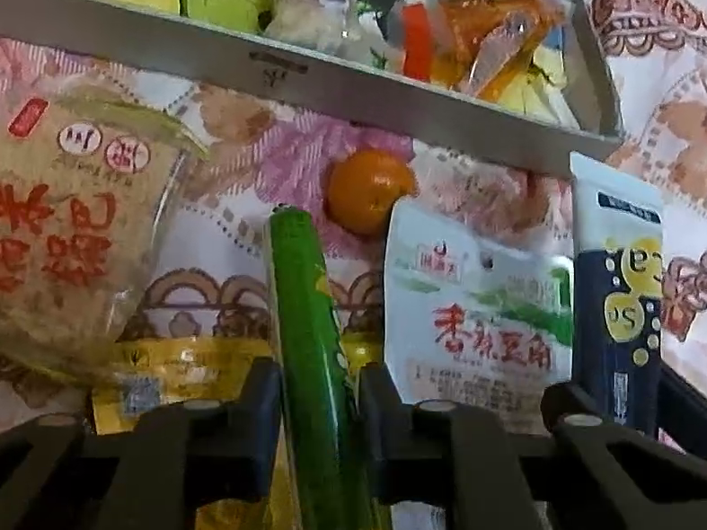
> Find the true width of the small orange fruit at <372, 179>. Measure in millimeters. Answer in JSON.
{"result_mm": 29}
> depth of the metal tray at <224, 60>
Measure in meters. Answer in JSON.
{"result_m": 0.263}
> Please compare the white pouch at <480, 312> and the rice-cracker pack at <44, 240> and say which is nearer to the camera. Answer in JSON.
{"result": "rice-cracker pack"}
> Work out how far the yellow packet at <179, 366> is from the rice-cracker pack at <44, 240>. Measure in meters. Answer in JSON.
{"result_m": 0.057}
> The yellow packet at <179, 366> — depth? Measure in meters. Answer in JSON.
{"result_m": 0.201}
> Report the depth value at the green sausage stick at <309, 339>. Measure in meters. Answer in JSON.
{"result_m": 0.141}
